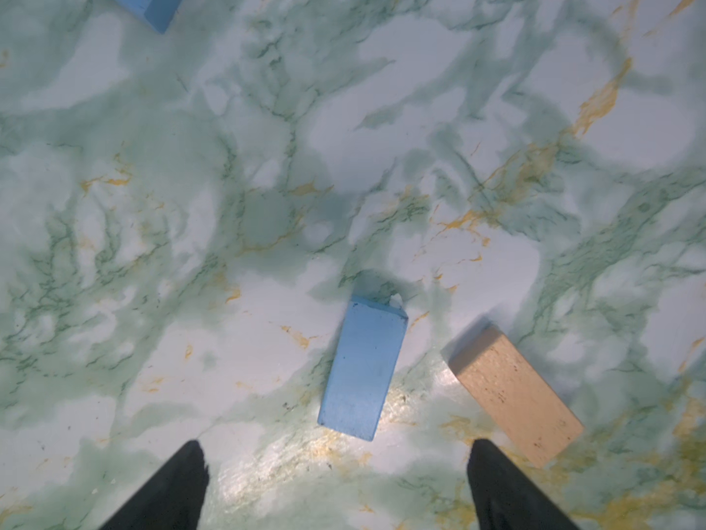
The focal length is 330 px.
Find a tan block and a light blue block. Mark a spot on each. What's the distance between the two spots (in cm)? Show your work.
Tan block: at (492, 368), depth ≈ 15.3 cm
Light blue block: at (374, 323), depth ≈ 15.3 cm
Offset across the image ≈ 5.8 cm
Depth offset = 15.3 - 15.3 = 0.0 cm
Total distance = √(offset across the image² + depth offset²) = √(5.8² + 0.0²) = 5.8 cm
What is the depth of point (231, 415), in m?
0.17
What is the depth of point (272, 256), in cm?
16.6
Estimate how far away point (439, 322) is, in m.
0.17
